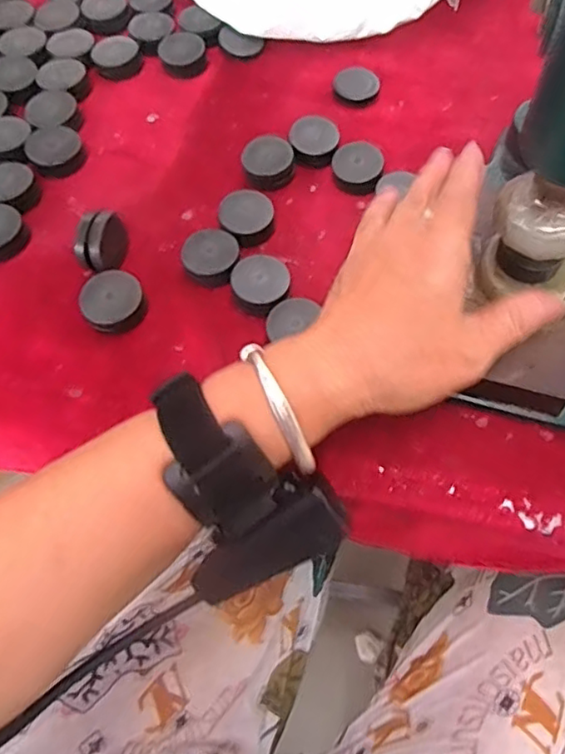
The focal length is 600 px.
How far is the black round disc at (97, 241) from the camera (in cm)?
34.1
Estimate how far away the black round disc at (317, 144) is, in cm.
39.9
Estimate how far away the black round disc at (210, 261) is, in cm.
35.2
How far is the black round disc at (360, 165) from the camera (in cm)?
38.8
